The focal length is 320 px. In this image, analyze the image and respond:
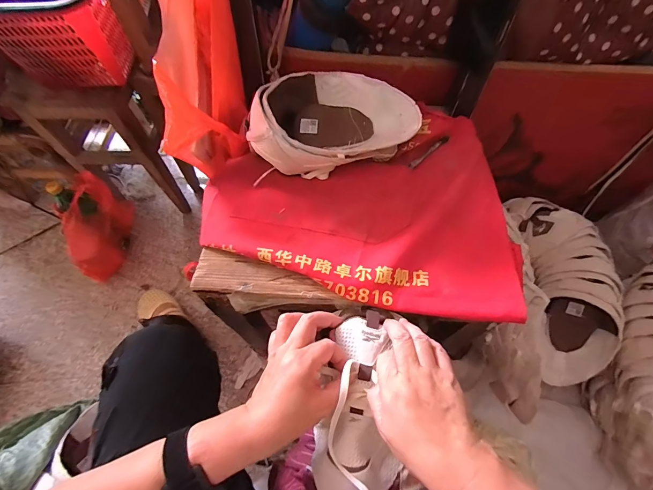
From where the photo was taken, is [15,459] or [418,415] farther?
[15,459]

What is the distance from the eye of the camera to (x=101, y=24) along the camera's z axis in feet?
1.916

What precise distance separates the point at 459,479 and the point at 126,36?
0.889m

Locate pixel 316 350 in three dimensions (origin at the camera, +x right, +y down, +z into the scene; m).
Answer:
(-0.011, 0.113, 0.342)

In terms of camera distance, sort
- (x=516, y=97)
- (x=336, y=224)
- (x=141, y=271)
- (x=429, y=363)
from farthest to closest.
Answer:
(x=141, y=271) > (x=516, y=97) > (x=336, y=224) > (x=429, y=363)

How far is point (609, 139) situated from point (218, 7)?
2.529 ft

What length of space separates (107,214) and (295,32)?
0.666 meters

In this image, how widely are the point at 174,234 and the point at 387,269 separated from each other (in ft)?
2.713

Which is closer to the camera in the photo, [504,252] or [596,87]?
[504,252]

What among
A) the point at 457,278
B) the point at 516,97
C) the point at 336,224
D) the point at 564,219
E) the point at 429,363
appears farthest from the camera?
the point at 564,219

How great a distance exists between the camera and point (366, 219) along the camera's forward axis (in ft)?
1.502

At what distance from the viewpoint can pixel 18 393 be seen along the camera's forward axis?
2.523 feet

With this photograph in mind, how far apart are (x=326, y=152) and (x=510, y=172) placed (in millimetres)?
527

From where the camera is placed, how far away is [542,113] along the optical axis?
0.612 metres

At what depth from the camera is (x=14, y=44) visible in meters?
0.580

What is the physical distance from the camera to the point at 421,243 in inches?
17.17

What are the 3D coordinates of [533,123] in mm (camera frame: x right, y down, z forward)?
(408, -240, 632)

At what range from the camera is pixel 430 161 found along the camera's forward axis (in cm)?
49.8

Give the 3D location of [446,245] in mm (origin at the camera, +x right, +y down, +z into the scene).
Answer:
(163, 0, 435)

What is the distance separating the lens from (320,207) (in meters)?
0.473

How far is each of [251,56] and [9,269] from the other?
0.973m

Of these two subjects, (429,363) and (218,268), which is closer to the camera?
(429,363)

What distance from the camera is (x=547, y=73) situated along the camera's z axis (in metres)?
0.549
